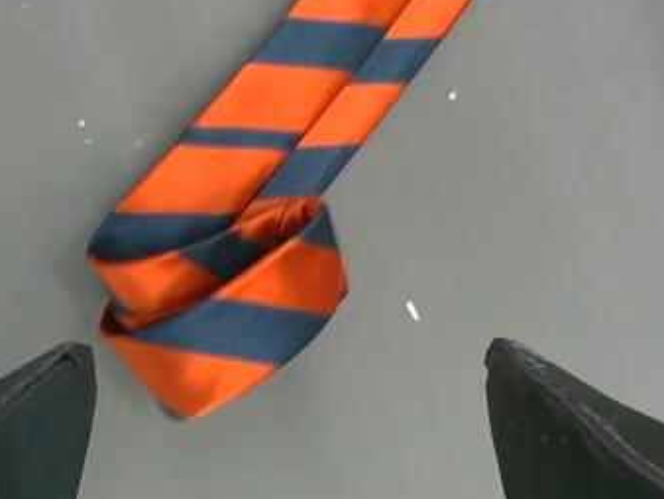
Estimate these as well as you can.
So how far away from us is the surface at x=564, y=110 in this picture?
~33.9cm.
Does the surface at x=173, y=48 lie beyond 63cm of the camera? Reply YES or NO.
NO.
How much distance separates the camera from the surface at x=562, y=207?
~33.4cm.
Compute the norm of the vector from the surface at x=173, y=48 to the surface at x=476, y=87.
~12.6cm.
i need the depth for the surface at x=350, y=325
~29.6cm.
From the camera's point of view, which is nearer: the surface at x=134, y=488 or the surface at x=476, y=87?
The surface at x=134, y=488.
